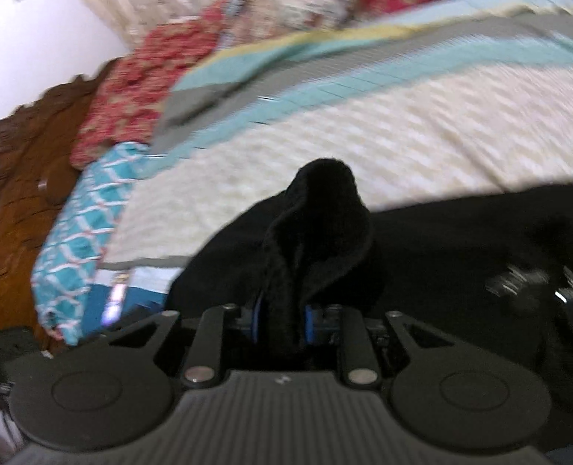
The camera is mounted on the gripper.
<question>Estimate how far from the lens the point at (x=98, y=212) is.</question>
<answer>approximately 64.4 cm</answer>
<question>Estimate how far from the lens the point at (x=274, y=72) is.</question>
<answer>approximately 54.0 cm</answer>
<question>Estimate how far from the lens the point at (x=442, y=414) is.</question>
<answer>approximately 4.0 cm</answer>
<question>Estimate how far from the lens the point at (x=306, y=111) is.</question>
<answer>approximately 40.3 cm</answer>
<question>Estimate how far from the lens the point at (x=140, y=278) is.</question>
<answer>approximately 40.8 cm</answer>
